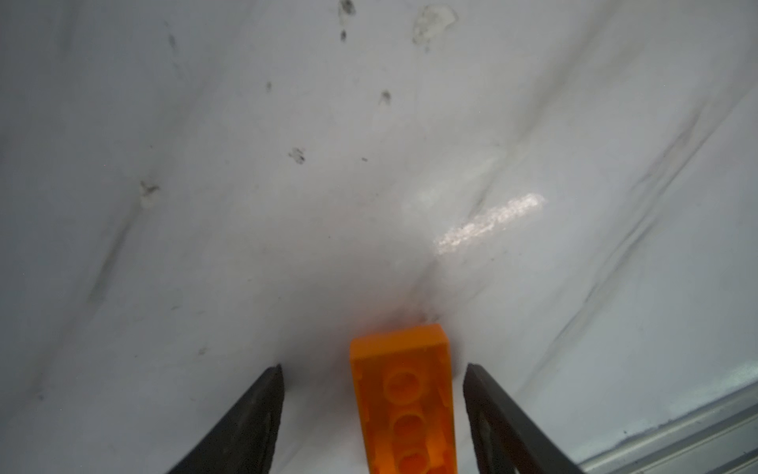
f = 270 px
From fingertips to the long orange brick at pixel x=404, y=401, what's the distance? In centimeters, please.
1.6 cm

